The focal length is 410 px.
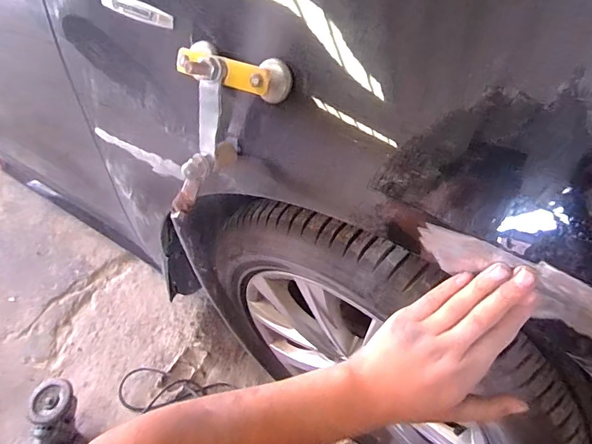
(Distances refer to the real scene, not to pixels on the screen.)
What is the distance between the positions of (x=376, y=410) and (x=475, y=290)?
128 millimetres

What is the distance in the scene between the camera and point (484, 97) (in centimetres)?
27.9

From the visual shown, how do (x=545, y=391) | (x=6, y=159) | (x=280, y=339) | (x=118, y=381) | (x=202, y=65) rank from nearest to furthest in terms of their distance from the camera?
(x=202, y=65), (x=545, y=391), (x=280, y=339), (x=118, y=381), (x=6, y=159)

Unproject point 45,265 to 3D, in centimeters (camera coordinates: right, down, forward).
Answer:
(-75.3, 13.0, 124.3)

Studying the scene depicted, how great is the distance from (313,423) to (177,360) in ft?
2.514

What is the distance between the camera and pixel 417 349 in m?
0.339

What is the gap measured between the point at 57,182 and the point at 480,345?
1.608 metres

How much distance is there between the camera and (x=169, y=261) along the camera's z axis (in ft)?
2.528

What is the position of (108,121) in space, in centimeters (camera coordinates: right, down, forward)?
(-24.2, -13.0, 53.3)

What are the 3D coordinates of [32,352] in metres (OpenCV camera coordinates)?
(-0.675, 0.334, 1.059)

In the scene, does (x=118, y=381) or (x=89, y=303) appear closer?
(x=118, y=381)

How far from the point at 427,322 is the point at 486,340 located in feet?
0.146

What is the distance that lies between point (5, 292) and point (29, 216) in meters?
0.318

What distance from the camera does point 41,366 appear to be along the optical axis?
3.393 ft

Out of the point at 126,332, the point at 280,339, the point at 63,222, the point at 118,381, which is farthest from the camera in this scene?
the point at 63,222

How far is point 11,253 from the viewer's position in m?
1.309

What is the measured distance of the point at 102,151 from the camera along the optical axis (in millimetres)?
596

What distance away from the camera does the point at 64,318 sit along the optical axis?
1126 millimetres

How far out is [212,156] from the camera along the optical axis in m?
0.372

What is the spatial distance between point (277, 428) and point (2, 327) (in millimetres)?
1098

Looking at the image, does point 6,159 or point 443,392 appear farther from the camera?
point 6,159

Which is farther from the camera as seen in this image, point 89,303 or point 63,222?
point 63,222

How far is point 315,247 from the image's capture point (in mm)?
484
